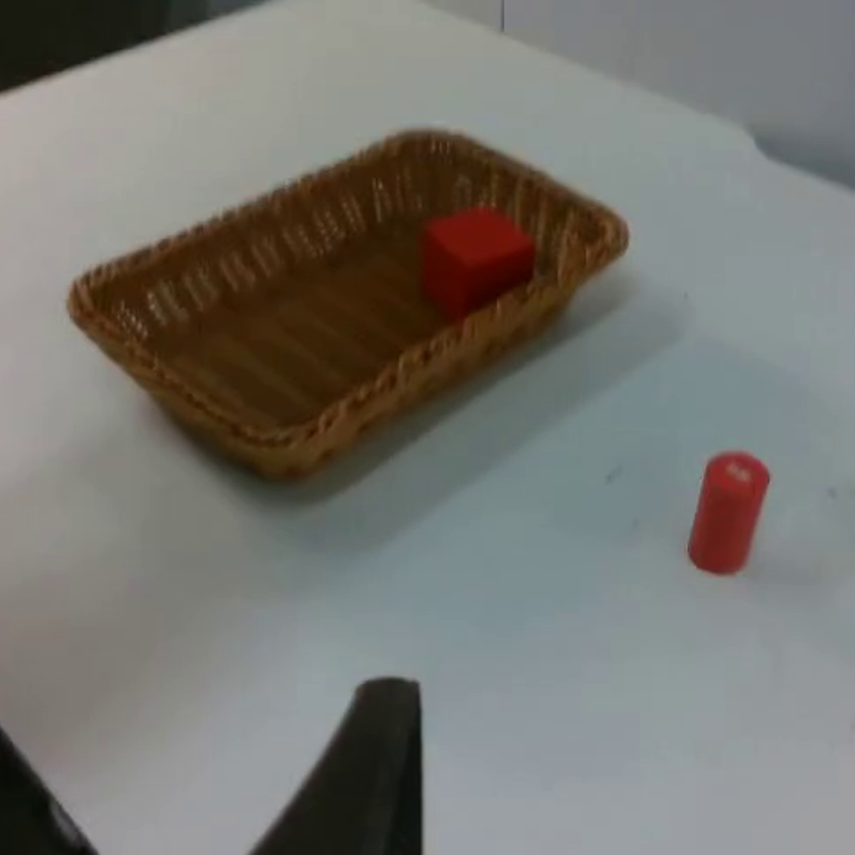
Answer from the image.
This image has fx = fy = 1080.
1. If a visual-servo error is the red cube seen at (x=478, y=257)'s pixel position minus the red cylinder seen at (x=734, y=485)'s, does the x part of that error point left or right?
left
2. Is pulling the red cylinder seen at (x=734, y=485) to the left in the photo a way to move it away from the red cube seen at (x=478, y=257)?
no
